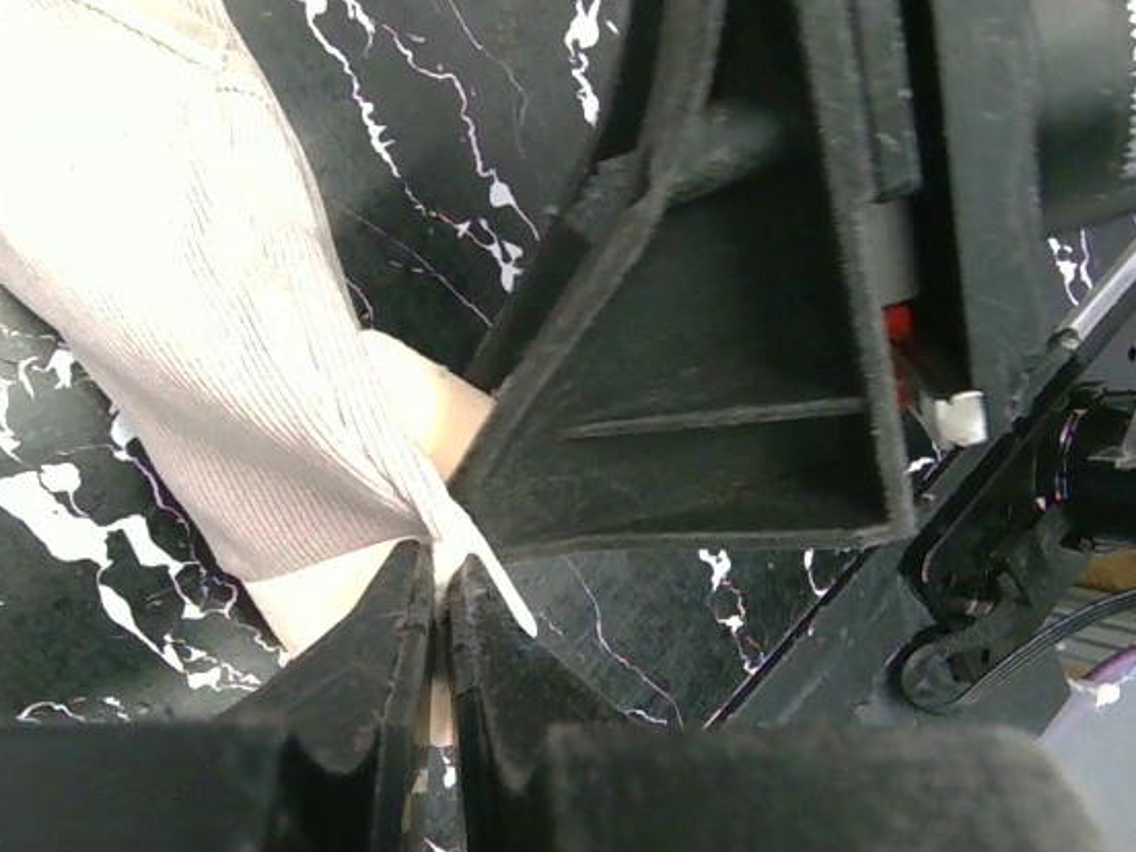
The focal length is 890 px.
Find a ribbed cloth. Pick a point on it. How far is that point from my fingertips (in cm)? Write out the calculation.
Where the fingertips would meet: pixel (438, 569), depth: about 14.9 cm
Ribbed cloth: pixel (60, 79), depth: about 16.3 cm
Ahead = object depth - fingertip depth = 16.3 - 14.9 = 1.4 cm
Right of the fingertips: about -7.0 cm
Down from the fingertips: about -8.9 cm
Straight-line distance = sqrt(ahead^2 + right^2 + down^2) = sqrt(1.4^2 + (-7.0)^2 + (-8.9)^2) = 11.4 cm
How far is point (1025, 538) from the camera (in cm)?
34.5
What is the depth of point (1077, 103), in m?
0.116
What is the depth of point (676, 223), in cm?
12.6
